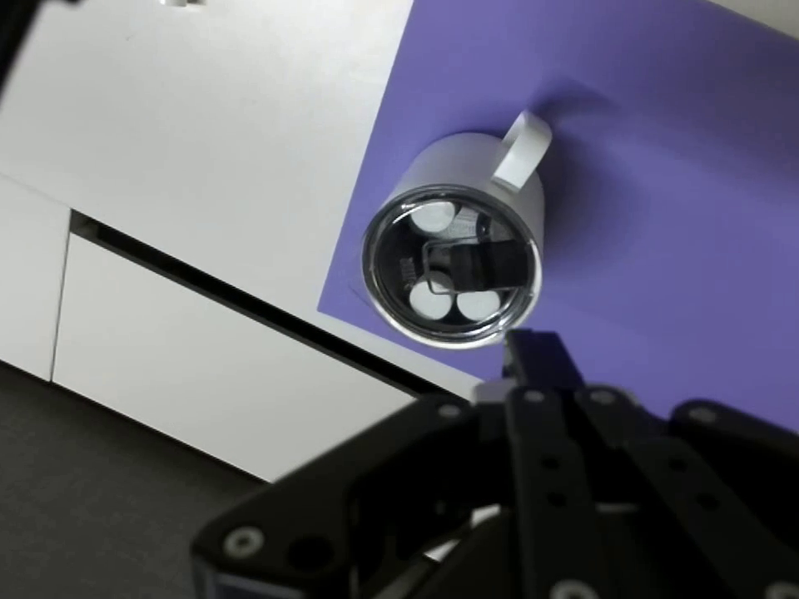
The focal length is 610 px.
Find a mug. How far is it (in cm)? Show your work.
Position in the image: (457, 225)
Opposite edges: (370, 222), (542, 234)
Span in pixels = sqrt((542 - 370)^2 + (234 - 222)^2) = 172 px
Physical span ≈ 7.8 cm
Depth = focal length * physical span / span in pixels = 610 * 7.8 / 172 = 27.7 cm
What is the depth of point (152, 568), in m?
0.458
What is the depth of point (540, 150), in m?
0.265
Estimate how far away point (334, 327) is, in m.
0.434
